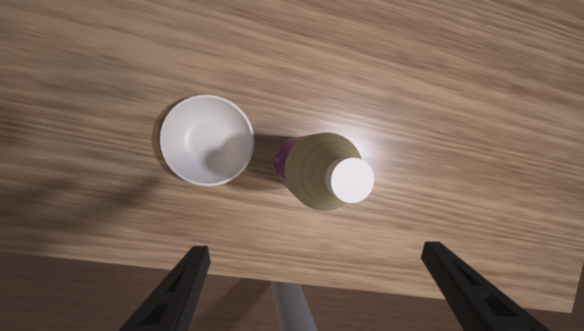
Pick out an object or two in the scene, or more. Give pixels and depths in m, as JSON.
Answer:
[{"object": "bowl", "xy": [206, 140], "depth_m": 0.344}, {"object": "bottle", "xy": [314, 167], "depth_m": 0.205}]

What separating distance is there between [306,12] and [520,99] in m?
0.361

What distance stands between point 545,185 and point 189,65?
0.580 meters

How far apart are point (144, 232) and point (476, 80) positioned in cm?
51.9

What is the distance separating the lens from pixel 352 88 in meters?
0.375

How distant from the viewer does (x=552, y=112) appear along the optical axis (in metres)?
0.434

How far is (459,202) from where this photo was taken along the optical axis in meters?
0.417

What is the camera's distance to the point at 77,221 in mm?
329

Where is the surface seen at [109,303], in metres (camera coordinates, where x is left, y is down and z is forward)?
(0.695, 0.525, 1.017)

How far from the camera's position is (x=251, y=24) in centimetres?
34.7

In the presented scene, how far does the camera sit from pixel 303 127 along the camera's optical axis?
0.367 meters

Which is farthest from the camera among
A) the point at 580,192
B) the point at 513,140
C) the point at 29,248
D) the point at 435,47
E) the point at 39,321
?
the point at 39,321

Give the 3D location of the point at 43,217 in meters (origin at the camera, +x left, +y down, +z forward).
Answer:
(0.299, 0.063, 0.322)

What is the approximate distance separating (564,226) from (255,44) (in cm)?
58.2

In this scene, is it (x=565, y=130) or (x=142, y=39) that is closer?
(x=142, y=39)

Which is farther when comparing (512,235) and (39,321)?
(39,321)

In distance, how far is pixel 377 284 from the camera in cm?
40.3

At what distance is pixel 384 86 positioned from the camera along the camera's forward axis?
38.3cm
